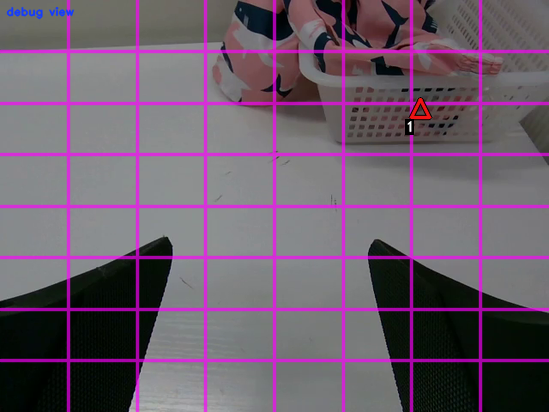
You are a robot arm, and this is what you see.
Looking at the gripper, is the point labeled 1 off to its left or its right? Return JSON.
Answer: {"result": "right"}
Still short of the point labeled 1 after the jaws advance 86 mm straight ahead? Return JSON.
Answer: {"result": true}
